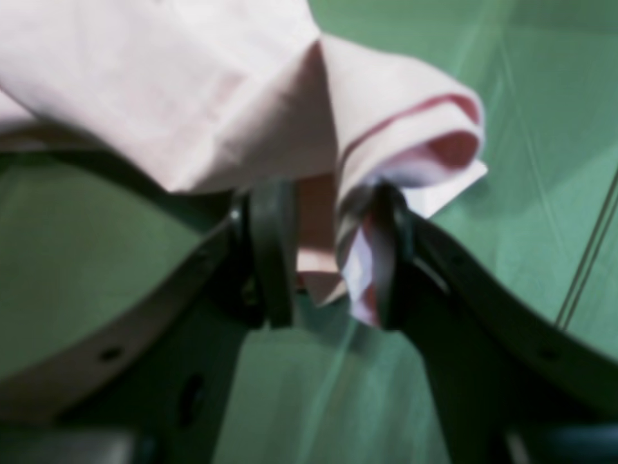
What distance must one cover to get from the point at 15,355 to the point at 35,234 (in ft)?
0.233

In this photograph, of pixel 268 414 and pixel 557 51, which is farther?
pixel 557 51

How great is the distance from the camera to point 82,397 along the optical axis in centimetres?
4.8

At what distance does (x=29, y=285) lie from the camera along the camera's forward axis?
0.721ft

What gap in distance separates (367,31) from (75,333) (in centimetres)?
27.6

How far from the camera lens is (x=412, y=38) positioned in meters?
0.257

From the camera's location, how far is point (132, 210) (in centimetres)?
22.8

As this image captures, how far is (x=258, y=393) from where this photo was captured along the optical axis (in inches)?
8.52

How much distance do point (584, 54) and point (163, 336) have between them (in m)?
0.352

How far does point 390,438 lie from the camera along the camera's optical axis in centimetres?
21.5

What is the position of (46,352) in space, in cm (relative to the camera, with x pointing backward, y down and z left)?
(-21.3, 7.0, 15.2)

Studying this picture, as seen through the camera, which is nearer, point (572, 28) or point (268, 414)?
point (268, 414)

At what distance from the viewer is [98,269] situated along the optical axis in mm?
222

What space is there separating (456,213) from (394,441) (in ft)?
0.501

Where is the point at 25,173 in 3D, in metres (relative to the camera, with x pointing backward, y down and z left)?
(-0.228, -0.036, 0.175)

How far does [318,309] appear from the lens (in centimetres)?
22.4

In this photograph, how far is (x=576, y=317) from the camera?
0.758ft

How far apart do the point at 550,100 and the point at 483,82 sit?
5.4 centimetres

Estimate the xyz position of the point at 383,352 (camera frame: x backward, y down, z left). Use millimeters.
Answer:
(-222, 77, -48)
